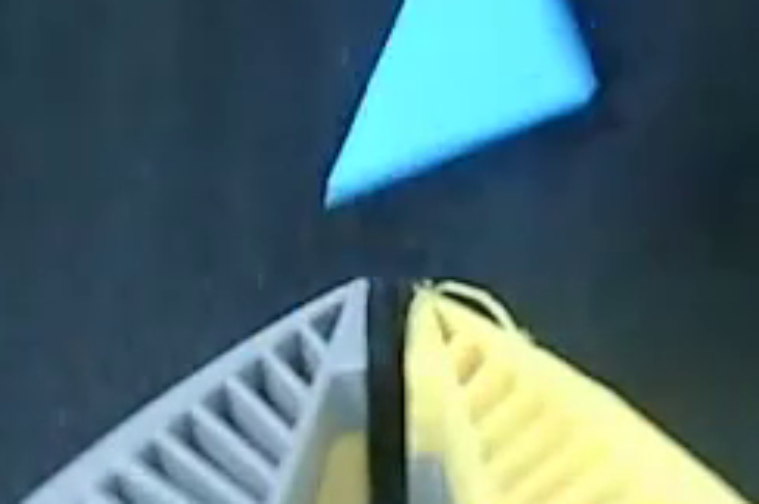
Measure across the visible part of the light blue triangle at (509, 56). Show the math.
True span ≈ 2.5 cm
Endpoints: (400, 9), (594, 93)
Span in the image = sqrt((594 - 400)^2 + (93 - 9)^2) = 211 px
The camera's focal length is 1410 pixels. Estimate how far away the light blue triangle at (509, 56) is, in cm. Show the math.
Depth = focal length * true span / span in the image = 1410 * 2.5 / 211 = 16.7 cm
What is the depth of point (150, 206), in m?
0.176
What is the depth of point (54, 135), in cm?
17.8
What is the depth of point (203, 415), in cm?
10.9
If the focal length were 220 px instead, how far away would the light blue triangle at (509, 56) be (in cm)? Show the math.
Depth = focal length * true span / span in the image = 220 * 2.5 / 211 = 2.6 cm
